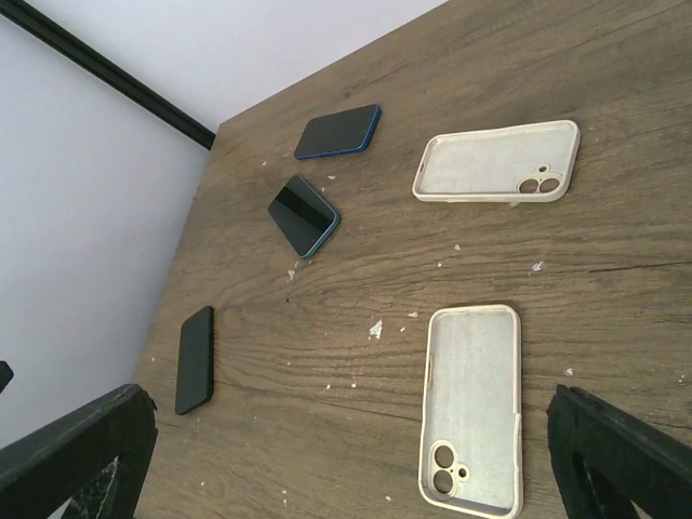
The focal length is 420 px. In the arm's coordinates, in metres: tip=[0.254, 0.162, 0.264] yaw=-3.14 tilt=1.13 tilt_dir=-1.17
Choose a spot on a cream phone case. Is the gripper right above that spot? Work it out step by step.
Cream phone case: at (517, 162)
Where the gripper would land: (605, 480)
Gap right in the image ≈ 0.002 m
Gap up in the image ≈ 0.258 m
Image right, in the arm's axes = (cos(yaw), sin(yaw)) = (cos(-3.14), sin(-3.14)) = (-1.000, -0.002)
Image up, in the arm's axes = (-sin(yaw), cos(yaw)) = (0.002, -1.000)
Move = gap right * image right + gap up * image up = 0.002 * (-1.000, -0.002) + 0.258 * (0.002, -1.000) = (-0.001, -0.258) m
Target = tip + move = (0.254, 0.162) + (-0.001, -0.258) = (0.253, -0.096) m
Length of the move = sqrt((-0.001)^2 + (-0.258)^2) = 0.258 m
Lined up (within 0.02 m)? 0.258 >= 0.02, so no
